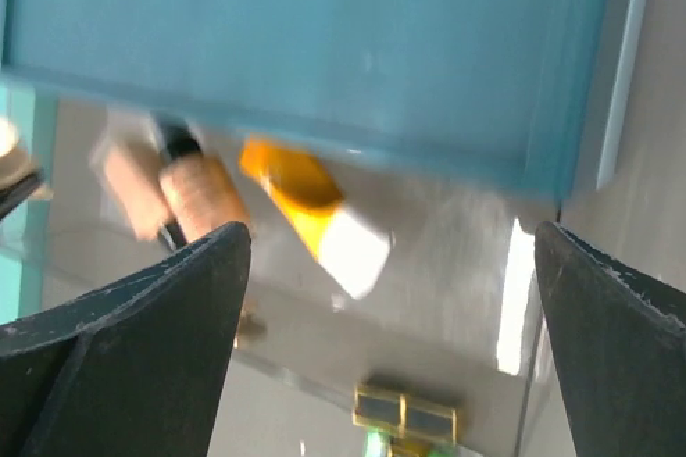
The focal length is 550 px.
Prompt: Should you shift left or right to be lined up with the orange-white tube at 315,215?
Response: Left.

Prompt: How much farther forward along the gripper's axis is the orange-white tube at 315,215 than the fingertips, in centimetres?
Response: Approx. 6.7 cm.

